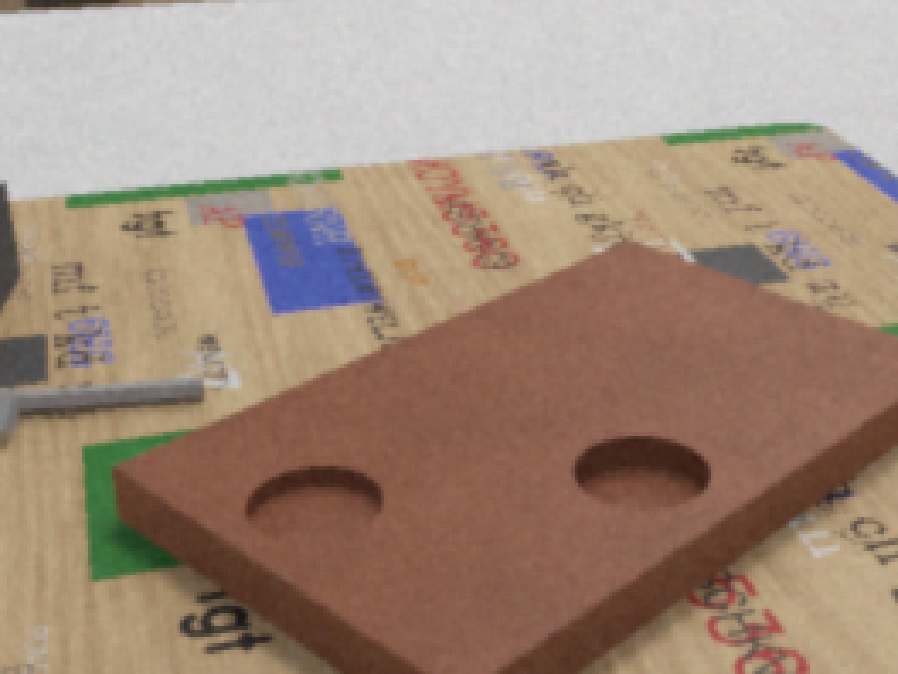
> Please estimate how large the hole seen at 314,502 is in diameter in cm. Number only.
3.1
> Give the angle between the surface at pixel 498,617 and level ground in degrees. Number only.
0
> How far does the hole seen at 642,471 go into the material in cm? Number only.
0.9
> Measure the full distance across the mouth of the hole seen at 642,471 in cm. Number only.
3.2
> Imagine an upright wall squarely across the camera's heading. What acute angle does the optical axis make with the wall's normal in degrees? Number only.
27
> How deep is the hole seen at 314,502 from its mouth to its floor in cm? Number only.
0.5
